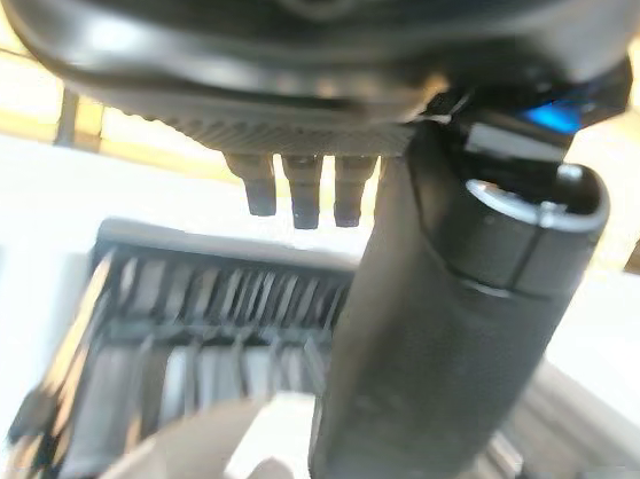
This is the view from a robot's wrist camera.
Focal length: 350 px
Range to pixel x=446, y=393? Answer: 6.2 cm
camera to pixel x=590, y=111 distance pls Answer: 5.3 cm
Could you estimate how far pixel x=258, y=22 is from the camera? Answer: 4.4 cm
the depth at pixel x=413, y=436? Answer: 7.0 cm
